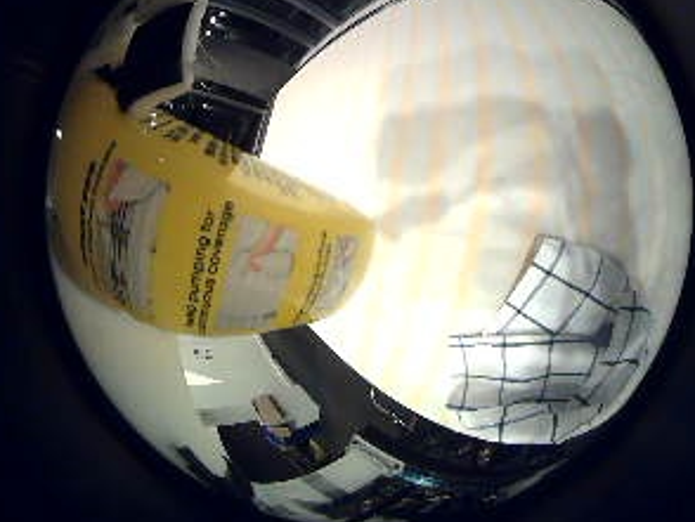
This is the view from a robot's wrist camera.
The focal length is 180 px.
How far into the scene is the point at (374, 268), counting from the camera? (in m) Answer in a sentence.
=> The point at (374, 268) lies at roughly 0.314 metres from the camera.
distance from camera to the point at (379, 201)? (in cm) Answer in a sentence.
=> Looking through the camera, the point at (379, 201) is about 28.7 centimetres away.
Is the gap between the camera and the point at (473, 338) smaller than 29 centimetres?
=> yes
